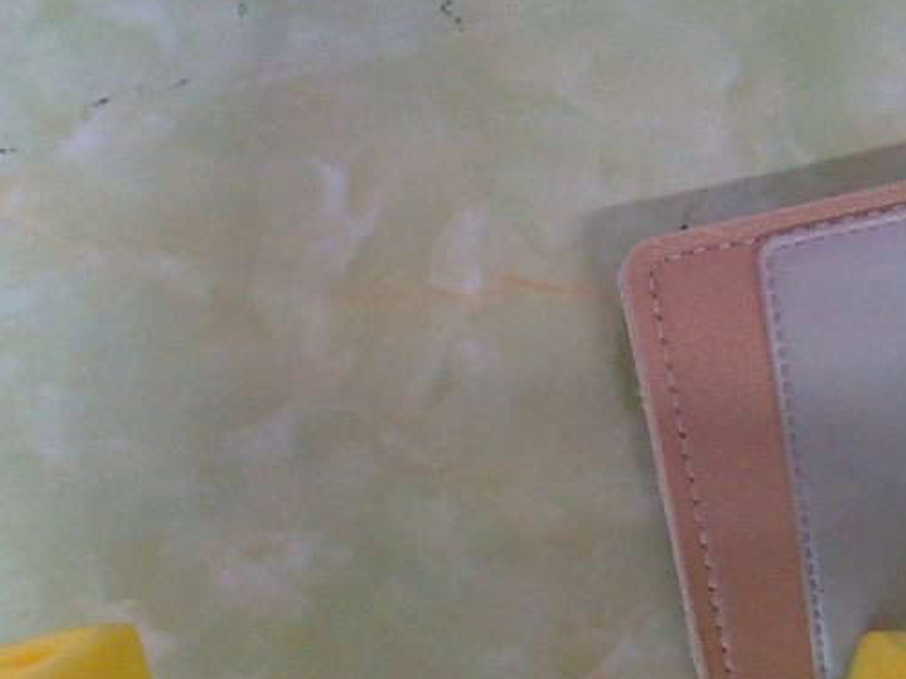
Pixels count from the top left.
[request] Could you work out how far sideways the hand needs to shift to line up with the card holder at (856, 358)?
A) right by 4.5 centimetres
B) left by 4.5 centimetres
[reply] A) right by 4.5 centimetres
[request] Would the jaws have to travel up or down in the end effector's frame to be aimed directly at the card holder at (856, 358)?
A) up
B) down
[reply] A) up
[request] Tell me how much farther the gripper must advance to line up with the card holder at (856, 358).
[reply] 1.4 centimetres.
